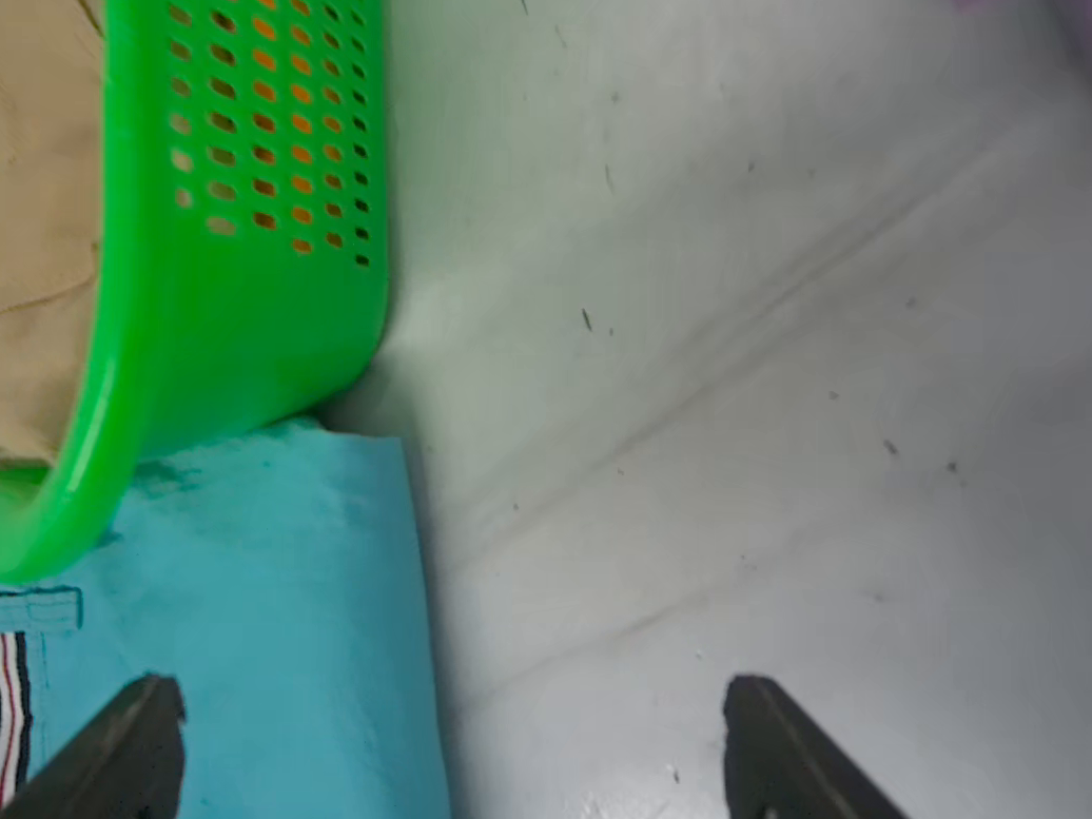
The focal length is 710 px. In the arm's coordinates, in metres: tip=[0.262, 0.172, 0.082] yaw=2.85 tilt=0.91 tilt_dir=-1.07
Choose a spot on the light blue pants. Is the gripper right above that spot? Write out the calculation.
Light blue pants: pixel (253, 609)
Going straight down, the gripper lands at: (695, 610)
Offset right in the picture ≈ -0.109 m
Offset up in the picture ≈ -0.013 m
Picture right, in the arm's axes = (cos(yaw), sin(yaw)) = (cos(2.85), sin(2.85)) = (-0.958, 0.287)
Picture up, in the arm's axes = (-sin(yaw), cos(yaw)) = (-0.287, -0.958)
Move = offset right · picture right + offset up · picture up = -0.109 · (-0.958, 0.287) + (-0.013) · (-0.287, -0.958) = (0.108, -0.019) m
New position = tip + move = (0.262, 0.172) + (0.108, -0.019) = (0.370, 0.153) m
Length of the move = √(0.108² + (-0.019)²) = 0.110 m
Lined up (within 0.02 m)? 0.110 ≥ 0.02, so no
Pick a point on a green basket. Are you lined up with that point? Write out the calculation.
Green basket: pixel (253, 62)
Going straight down, the gripper lands at: (695, 610)
Offset right in the picture ≈ -0.073 m
Offset up in the picture ≈ 0.112 m
Picture right, in the arm's axes = (cos(yaw), sin(yaw)) = (cos(2.85), sin(2.85)) = (-0.958, 0.287)
Picture up, in the arm's axes = (-sin(yaw), cos(yaw)) = (-0.287, -0.958)
Move = offset right · picture right + offset up · picture up = -0.073 · (-0.958, 0.287) + 0.112 · (-0.287, -0.958) = (0.038, -0.128) m
New position = tip + move = (0.262, 0.172) + (0.038, -0.128) = (0.300, 0.044) m
Length of the move = √(0.038² + (-0.128)²) = 0.134 m
Lined up (within 0.02 m)? 0.134 ≥ 0.02, so no
